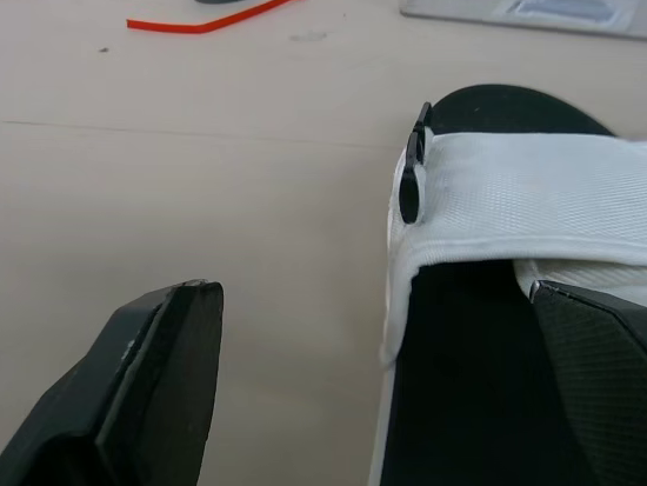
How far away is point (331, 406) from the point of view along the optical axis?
0.111m

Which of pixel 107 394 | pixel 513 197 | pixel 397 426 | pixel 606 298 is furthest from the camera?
pixel 513 197

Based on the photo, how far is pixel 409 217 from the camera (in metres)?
0.128

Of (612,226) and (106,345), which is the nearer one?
(106,345)

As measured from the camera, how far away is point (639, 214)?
0.129 meters

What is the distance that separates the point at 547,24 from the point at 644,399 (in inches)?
13.33

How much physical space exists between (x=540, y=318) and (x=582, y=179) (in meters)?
0.074

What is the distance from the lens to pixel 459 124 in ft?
0.612

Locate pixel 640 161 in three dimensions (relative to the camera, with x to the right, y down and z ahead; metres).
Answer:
(0.116, -0.030, 0.161)

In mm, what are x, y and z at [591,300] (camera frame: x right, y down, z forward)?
(48, 10, 79)

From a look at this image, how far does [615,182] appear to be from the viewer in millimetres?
144

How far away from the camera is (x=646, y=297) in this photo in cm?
11.2

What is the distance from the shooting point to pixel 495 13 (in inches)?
13.20

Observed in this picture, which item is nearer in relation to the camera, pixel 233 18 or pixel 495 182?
pixel 495 182

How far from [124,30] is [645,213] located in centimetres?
40.4

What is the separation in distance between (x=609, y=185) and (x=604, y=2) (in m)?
0.237

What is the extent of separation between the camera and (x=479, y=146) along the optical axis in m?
0.163

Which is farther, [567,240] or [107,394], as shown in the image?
[567,240]

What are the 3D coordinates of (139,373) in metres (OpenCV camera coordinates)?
(-0.025, 0.017, 0.061)

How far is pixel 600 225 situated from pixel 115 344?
123mm

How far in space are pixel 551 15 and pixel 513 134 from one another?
8.30 inches

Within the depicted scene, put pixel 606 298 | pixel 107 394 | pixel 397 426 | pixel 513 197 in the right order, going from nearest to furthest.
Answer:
pixel 107 394, pixel 606 298, pixel 397 426, pixel 513 197

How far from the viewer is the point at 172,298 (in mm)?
76
